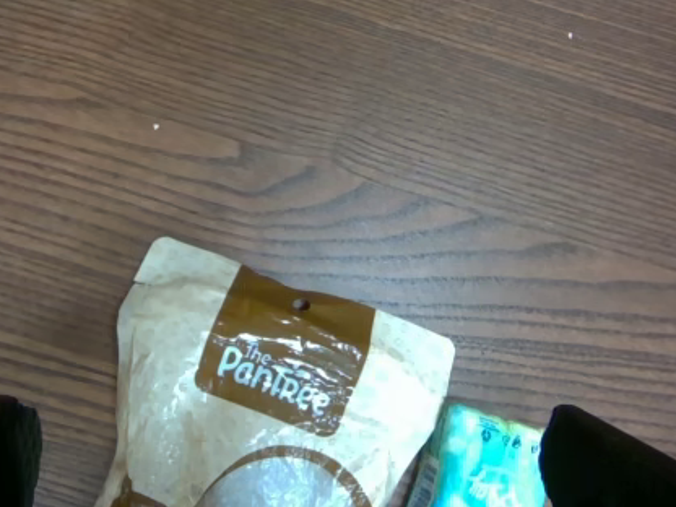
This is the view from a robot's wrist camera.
camera range to the spot at (x=611, y=252) (cm)	30.0
camera range to the spot at (x=164, y=337) (cm)	22.2
camera range to the spot at (x=151, y=291) (cm)	23.4
